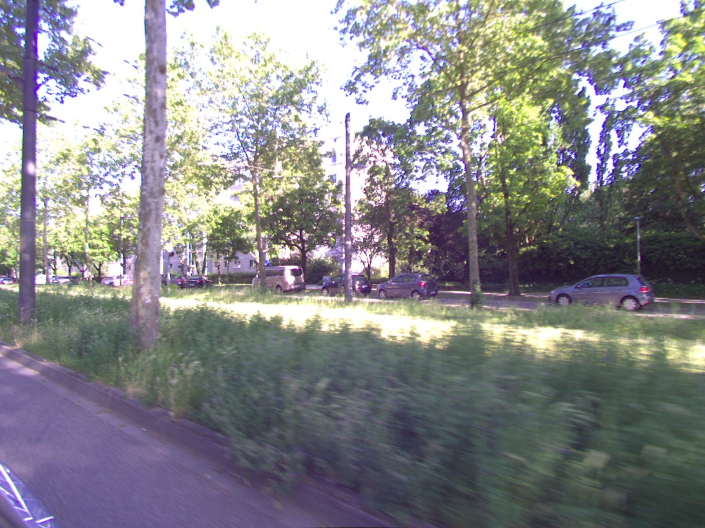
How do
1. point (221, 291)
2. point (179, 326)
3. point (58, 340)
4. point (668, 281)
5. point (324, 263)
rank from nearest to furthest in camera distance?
point (179, 326)
point (58, 340)
point (221, 291)
point (668, 281)
point (324, 263)

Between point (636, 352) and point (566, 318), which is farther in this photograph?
point (566, 318)

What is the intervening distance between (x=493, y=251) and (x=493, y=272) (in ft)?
17.1

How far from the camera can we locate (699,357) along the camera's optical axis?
682 centimetres

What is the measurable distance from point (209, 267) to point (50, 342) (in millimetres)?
72368

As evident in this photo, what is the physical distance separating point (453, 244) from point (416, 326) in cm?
3011

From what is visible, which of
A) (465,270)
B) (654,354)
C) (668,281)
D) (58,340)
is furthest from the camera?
(465,270)

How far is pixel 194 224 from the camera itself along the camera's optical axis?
178ft

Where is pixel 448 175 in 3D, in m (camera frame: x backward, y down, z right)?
(-28.34, -5.57, 6.24)

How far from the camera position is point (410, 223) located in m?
32.6

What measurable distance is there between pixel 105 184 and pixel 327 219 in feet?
70.3

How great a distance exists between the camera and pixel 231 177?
26.0m

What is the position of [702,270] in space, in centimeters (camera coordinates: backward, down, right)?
(-2501, 35, 2011)

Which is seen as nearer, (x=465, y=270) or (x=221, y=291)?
(x=221, y=291)

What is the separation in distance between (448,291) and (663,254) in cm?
1390

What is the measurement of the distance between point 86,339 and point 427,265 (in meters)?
30.4

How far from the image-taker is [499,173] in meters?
24.2

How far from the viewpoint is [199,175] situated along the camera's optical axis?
1327 inches

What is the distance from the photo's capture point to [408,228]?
1271 inches

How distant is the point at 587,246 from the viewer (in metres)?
28.7

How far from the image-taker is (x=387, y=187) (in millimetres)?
30044

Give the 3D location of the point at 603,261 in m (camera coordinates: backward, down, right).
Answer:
(-27.90, -0.14, 16.07)

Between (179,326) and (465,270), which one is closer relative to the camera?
(179,326)
